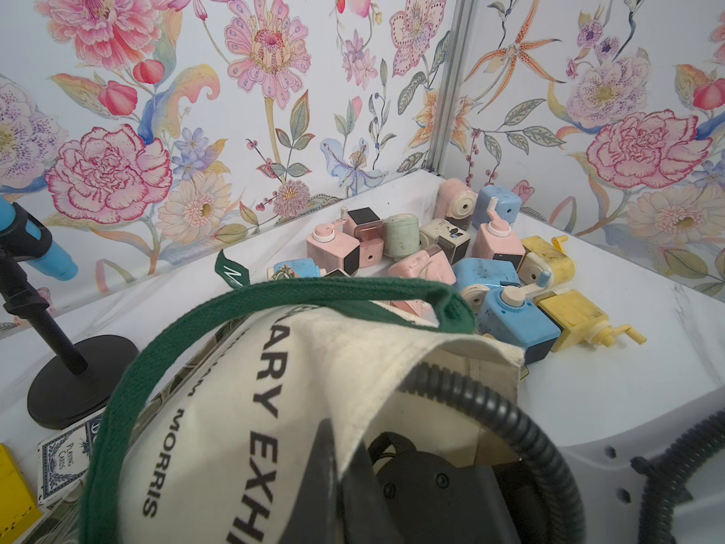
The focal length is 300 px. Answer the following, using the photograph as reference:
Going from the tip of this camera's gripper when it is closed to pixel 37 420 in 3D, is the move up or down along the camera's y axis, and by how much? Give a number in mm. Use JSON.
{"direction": "down", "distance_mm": 100}

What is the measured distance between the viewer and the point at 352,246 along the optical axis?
47.2cm

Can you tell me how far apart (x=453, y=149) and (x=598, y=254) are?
0.428 metres

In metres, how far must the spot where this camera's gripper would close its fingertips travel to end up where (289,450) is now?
0.016

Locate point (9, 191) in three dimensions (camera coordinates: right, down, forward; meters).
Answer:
(-0.439, -0.094, 0.344)

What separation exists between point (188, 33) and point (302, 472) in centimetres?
51.9

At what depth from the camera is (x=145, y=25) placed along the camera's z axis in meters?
0.360

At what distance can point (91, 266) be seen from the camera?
0.442m

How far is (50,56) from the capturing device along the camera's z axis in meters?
0.318

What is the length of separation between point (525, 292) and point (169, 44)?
557 mm

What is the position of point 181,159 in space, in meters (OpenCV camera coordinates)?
(-0.286, -0.167, 0.457)

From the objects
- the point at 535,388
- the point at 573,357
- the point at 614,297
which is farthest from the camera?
the point at 614,297

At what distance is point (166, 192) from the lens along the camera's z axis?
46.5 cm

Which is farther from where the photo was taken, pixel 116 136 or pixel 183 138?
pixel 183 138

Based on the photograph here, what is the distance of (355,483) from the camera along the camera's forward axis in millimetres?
71

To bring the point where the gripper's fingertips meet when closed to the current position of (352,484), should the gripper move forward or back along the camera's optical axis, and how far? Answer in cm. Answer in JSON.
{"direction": "back", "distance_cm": 2.6}

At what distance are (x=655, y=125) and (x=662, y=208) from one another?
5.42 inches

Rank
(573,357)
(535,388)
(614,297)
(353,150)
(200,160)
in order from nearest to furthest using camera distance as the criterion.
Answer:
1. (535,388)
2. (573,357)
3. (200,160)
4. (614,297)
5. (353,150)

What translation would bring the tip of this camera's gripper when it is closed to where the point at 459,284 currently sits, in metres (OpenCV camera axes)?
(0.147, -0.031, 0.361)

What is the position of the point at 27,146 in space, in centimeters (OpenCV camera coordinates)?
(-40.9, -14.3, 33.8)

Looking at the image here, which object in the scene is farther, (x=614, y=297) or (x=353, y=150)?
(x=353, y=150)

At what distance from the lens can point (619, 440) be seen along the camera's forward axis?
0.158 m

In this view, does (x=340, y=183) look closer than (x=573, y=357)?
No

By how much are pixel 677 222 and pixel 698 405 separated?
2.009 feet

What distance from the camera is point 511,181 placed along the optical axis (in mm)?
770

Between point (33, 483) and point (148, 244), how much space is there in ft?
1.040

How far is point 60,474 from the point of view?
26.7 centimetres
